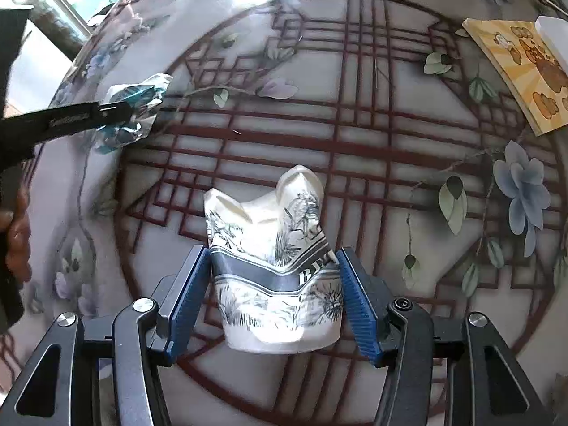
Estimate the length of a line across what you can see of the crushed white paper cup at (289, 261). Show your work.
Physical span ≈ 5.1 cm
Endpoints: (212, 277), (333, 252)
Apparent span = √((333 − 212)² + (277 − 252)²) = 124 px
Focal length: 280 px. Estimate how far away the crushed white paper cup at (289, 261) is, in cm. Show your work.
Distance = focal length × physical span ÷ apparent span = 280 × 5.1 ÷ 124 = 11.5 cm
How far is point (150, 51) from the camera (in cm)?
29.4
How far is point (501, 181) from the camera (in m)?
0.162
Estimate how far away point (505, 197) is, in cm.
15.7
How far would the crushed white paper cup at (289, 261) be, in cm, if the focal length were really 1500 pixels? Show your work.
Distance = focal length × physical span ÷ apparent span = 1500 × 5.1 ÷ 124 = 61.7 cm
